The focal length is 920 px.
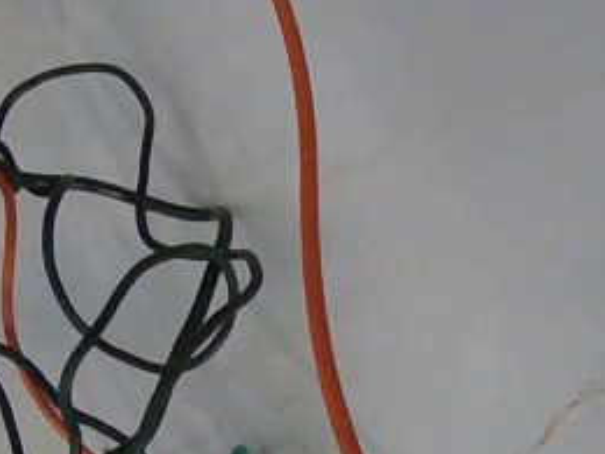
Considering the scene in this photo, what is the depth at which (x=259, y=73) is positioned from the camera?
0.17 meters

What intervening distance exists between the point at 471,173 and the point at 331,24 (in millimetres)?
38

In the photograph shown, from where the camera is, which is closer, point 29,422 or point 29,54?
point 29,54

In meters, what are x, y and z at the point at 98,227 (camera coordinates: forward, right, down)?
(0.222, -0.048, 0.000)

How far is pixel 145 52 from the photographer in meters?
0.20

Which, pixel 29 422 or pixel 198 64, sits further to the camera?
pixel 29 422

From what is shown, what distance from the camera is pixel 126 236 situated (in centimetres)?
21.2

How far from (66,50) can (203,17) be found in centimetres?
5.7

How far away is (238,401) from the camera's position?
0.609 ft

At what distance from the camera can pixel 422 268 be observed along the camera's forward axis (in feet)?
0.47

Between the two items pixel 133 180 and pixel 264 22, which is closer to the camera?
pixel 264 22

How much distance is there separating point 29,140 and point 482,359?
0.15 meters

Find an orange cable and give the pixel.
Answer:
(305, 122)

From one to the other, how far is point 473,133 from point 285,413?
7.1 centimetres

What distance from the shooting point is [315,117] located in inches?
6.20

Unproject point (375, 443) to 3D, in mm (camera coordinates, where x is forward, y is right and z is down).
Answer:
(155, 13, 37)

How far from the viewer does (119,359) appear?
0.713ft

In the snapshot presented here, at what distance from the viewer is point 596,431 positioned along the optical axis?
12.1cm
